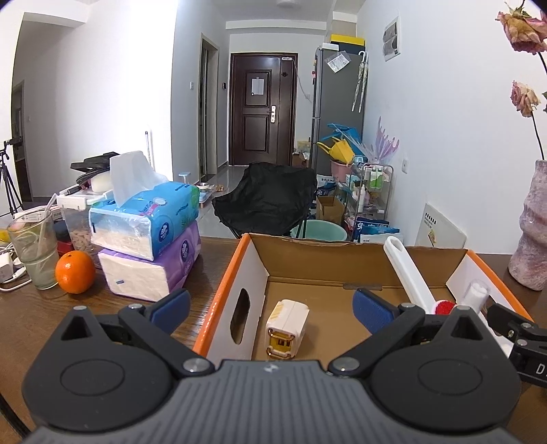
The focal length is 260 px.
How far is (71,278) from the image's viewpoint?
261mm

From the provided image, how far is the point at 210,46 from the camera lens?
2958 millimetres

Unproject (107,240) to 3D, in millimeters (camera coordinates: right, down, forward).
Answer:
(-199, 15, 263)

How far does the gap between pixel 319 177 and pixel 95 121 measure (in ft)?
8.898

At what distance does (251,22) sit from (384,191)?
3.737m

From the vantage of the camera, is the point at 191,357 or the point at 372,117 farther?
the point at 372,117

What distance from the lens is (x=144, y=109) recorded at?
7.225ft

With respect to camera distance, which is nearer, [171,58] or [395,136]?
[395,136]

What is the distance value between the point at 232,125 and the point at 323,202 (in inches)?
113.11

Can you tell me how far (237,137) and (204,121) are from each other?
1084 millimetres

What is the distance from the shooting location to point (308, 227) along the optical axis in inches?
76.65

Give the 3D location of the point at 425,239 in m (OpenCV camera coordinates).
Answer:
(0.841, 0.063, 1.226)

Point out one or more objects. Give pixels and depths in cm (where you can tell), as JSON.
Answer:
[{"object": "cream plug adapter", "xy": [287, 323], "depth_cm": 22.4}, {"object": "orange-rimmed cardboard box", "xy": [257, 270], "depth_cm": 31.2}, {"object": "glass", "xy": [34, 246]}]

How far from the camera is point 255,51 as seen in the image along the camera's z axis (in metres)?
3.689

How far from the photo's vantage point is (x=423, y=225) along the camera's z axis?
1.263 m

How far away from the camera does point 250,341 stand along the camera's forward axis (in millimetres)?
233

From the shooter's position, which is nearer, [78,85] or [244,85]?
[78,85]

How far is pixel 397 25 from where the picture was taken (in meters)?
1.329
